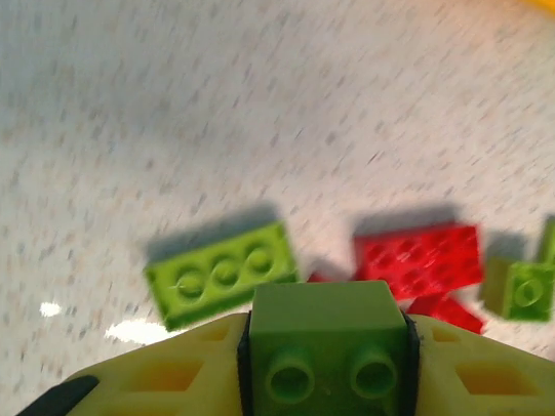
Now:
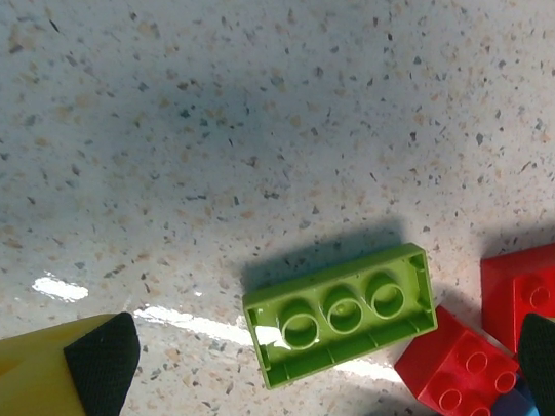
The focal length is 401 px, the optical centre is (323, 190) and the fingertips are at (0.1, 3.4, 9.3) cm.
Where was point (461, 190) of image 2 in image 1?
[319, 180]
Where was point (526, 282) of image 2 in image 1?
[373, 249]
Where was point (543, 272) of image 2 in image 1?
[388, 242]
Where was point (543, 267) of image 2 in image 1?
[388, 239]
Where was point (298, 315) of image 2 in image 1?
[189, 275]
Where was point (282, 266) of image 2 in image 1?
[178, 243]
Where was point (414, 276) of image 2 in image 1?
[281, 243]
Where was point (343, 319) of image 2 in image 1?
[227, 281]
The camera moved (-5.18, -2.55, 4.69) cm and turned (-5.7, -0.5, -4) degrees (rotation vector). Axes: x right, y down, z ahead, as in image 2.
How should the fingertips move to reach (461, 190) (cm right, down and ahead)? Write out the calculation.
In image 1: (319, 180)
Lens distortion: small
Corrected for the turn = (319, 180) rotated by (5.7, 0.5, 4) degrees = (325, 140)
Parallax in x = 325 - 461 = -136 px
Pixels from centre = 325 - 323 = 2 px
Depth = (focal length * move right - pixels from centre * move ahead) / parallax = (401 * (-5.18) - 2 * 4.69) / (-136) = (-2077.18 - 9.38) / (-136) = -2086.56 / (-136) = 15.3 cm
Right of the camera = (x - centre x) * depth / focal length = (461 - 323) * 15.3 / 401 = 5.3 cm
Down from the camera = (y - centre y) * depth / focal length = (190 - 190) * 15.3 / 401 = 0.0 cm
From the fingertips = (right, down, depth) - fingertips = (5.3, 0.0, 15.3) - (0.1, 3.4, 9.3) = (5.2, -3.4, 6.0) cm
Between the fingers? no
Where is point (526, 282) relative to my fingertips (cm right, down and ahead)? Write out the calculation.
In image 1: (373, 249)
Lens distortion: small
Corrected for the turn = (373, 249) rotated by (5.7, 0.5, 4) degrees = (373, 212)
Parallax in x = 373 - 526 = -153 px
Pixels from centre = 373 - 323 = 50 px
Depth = (focal length * move right - pixels from centre * move ahead) / parallax = (401 * (-5.18) - 50 * 4.69) / (-153) = (-2077.18 - 234.5) / (-153) = -2311.68 / (-153) = 15.1 cm
Right of the camera = (x - centre x) * depth / focal length = (526 - 323) * 15.1 / 401 = 7.6 cm
Down from the camera = (y - centre y) * depth / focal length = (282 - 190) * 15.1 / 401 = 3.5 cm
From the fingertips = (right, down, depth) - fingertips = (7.6, 3.5, 15.1) - (0.1, 3.4, 9.3) = (7.5, 0.1, 5.8) cm
Between the fingers? no
